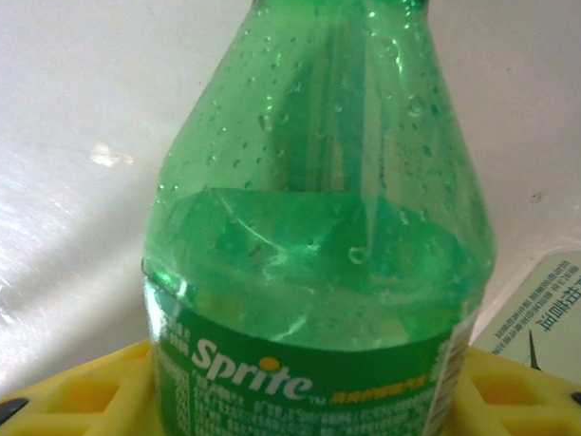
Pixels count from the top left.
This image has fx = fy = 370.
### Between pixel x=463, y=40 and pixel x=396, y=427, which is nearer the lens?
Pixel x=396, y=427

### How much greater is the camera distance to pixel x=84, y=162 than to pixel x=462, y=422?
0.029m

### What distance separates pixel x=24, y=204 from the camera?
0.093m

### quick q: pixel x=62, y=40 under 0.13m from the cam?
Yes

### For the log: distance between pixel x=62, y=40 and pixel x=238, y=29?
0.037m

